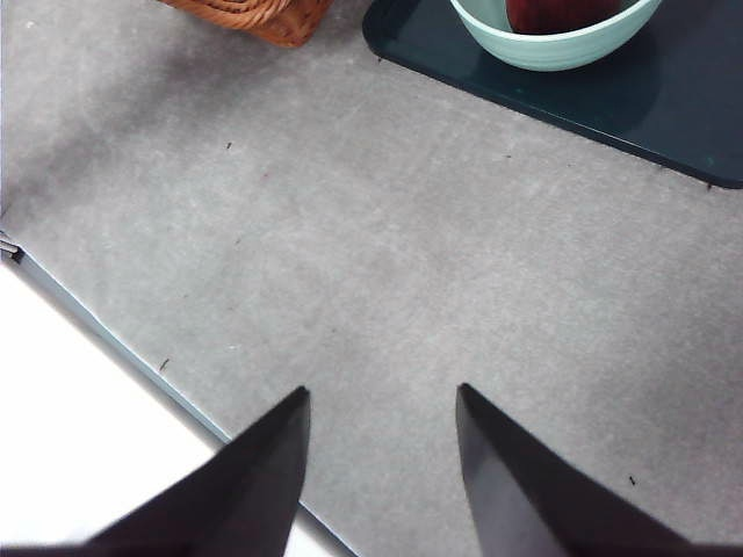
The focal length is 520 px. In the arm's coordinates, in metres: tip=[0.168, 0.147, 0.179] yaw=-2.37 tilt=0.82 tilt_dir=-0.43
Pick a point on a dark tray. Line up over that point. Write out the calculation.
Dark tray: at (662, 99)
Going straight down, the gripper lands at: (493, 448)
Error right in the image ≈ 0.104 m
Error up in the image ≈ 0.177 m
Image right, in the arm's axes = (cos(yaw), sin(yaw)) = (cos(-2.37), sin(-2.37)) = (-0.717, -0.697)
Image up, in the arm's axes = (-sin(yaw), cos(yaw)) = (0.697, -0.717)
Move = error right * image right + error up * image up = 0.104 * (-0.717, -0.697) + 0.177 * (0.697, -0.717) = (0.049, -0.199) m
Target = tip + move = (0.168, 0.147) + (0.049, -0.199) = (0.217, -0.052) m
Length of the move = sqrt(0.049^2 + (-0.199)^2) = 0.205 m
Lined up to begin with (within 0.02 m)? 0.205 >= 0.02, so no
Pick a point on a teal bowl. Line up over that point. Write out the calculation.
Teal bowl: at (561, 51)
Going straight down, the gripper lands at: (493, 448)
Error right in the image ≈ 0.055 m
Error up in the image ≈ 0.182 m
Image right, in the arm's axes = (cos(yaw), sin(yaw)) = (cos(-2.37), sin(-2.37)) = (-0.717, -0.697)
Image up, in the arm's axes = (-sin(yaw), cos(yaw)) = (0.697, -0.717)
Move = error right * image right + error up * image up = 0.055 * (-0.717, -0.697) + 0.182 * (0.697, -0.717) = (0.087, -0.169) m
Target = tip + move = (0.168, 0.147) + (0.087, -0.169) = (0.255, -0.022) m
Length of the move = sqrt(0.087^2 + (-0.169)^2) = 0.190 m
Lined up to begin with (within 0.02 m)? 0.190 >= 0.02, so no
